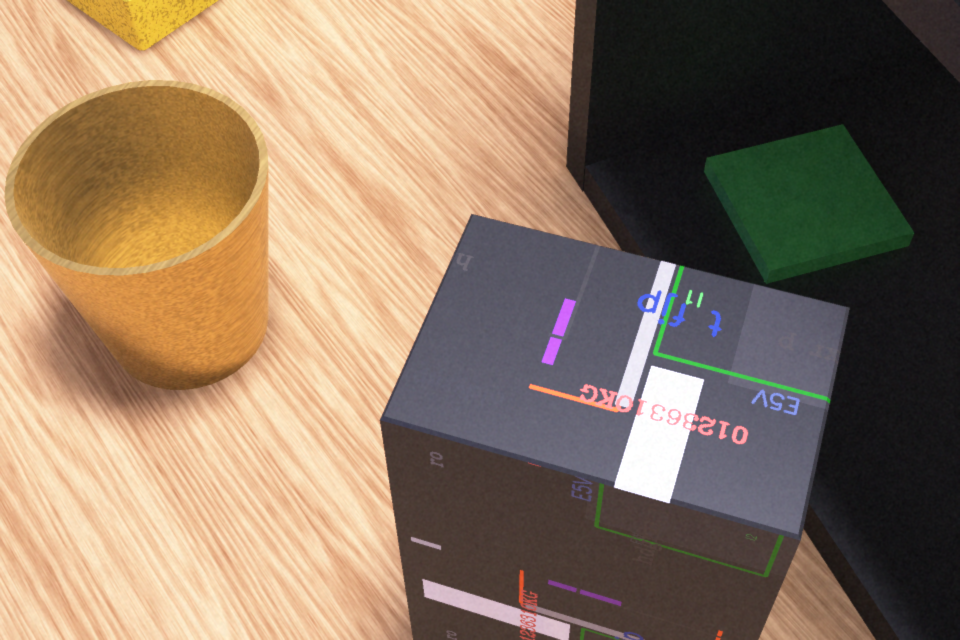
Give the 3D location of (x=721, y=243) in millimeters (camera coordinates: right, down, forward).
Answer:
(96, -30, 511)

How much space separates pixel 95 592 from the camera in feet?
1.461

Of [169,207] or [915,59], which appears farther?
[915,59]

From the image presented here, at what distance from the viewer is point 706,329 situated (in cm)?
29.2

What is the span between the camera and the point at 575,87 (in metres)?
0.514

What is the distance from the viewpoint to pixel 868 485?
1.466 ft

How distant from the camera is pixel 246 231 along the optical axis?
0.432 metres

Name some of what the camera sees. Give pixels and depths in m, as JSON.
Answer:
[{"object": "cup", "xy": [148, 208], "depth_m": 0.501}, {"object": "tile", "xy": [807, 203], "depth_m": 0.511}]

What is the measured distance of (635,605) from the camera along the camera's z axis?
31.2 cm

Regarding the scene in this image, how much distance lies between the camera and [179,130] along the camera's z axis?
1.564 ft

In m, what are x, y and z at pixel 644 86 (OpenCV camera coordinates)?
(0.066, -0.093, 0.512)

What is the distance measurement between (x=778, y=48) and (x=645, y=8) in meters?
0.081

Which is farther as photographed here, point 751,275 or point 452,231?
point 452,231

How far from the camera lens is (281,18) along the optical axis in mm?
616

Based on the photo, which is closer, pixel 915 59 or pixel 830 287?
pixel 830 287

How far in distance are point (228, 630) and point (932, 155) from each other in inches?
13.41

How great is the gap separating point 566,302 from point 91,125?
0.243m

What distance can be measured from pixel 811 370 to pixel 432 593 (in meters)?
0.125
